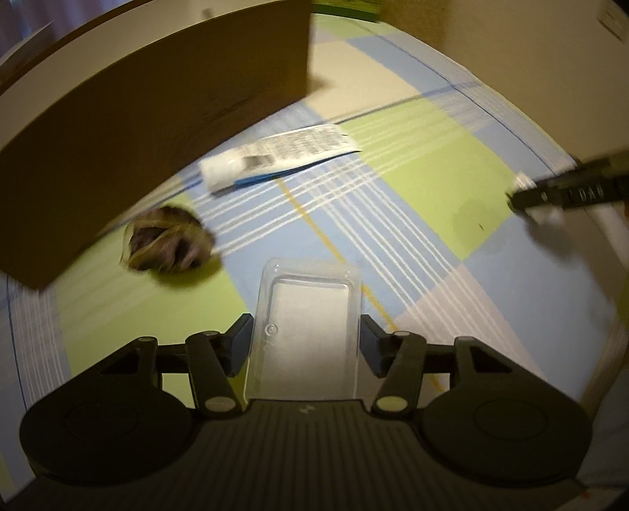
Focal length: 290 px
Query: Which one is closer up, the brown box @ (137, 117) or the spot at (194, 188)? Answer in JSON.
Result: {"result": "brown box @ (137, 117)"}
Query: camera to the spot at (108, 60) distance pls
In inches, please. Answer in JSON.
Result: {"result_in": 10.3}
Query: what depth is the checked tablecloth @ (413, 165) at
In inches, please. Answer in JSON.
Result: {"result_in": 9.6}
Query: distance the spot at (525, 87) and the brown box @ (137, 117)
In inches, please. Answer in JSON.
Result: {"result_in": 37.6}
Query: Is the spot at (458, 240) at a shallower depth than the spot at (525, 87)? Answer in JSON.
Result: {"result": true}
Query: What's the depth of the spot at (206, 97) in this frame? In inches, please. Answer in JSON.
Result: {"result_in": 7.8}
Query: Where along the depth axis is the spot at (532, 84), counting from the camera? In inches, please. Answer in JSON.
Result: {"result_in": 21.9}
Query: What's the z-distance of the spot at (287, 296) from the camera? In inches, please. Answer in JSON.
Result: {"result_in": 6.7}
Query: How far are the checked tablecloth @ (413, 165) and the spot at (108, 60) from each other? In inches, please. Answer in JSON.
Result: {"result_in": 15.9}
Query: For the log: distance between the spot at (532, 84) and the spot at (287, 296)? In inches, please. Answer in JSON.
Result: {"result_in": 36.4}
